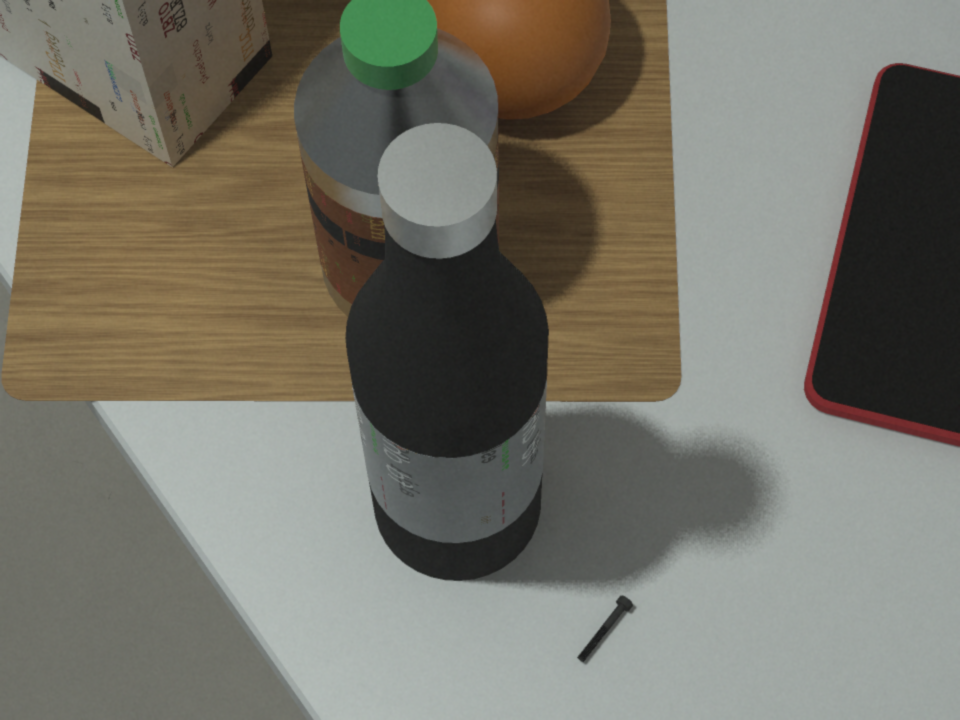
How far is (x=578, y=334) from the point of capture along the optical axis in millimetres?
733

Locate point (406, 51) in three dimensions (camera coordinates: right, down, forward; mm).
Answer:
(-23, -94, 604)

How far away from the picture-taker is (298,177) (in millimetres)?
762

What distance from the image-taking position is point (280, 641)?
2.246ft

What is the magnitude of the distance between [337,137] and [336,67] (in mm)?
22

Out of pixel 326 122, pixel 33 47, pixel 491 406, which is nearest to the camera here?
pixel 491 406

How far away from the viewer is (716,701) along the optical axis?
2.211ft

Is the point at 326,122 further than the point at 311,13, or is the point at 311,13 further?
the point at 311,13

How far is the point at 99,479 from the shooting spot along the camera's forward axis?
1415 mm

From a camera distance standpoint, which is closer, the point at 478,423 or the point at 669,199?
the point at 478,423

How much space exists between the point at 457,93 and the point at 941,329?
212mm

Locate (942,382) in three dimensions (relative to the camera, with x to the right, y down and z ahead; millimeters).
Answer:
(167, 8, 714)

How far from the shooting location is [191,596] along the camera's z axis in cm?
137.7

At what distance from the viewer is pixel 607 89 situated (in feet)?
2.55

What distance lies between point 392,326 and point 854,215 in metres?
0.26

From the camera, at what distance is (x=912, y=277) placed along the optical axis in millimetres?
732

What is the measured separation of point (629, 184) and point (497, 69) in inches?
2.92
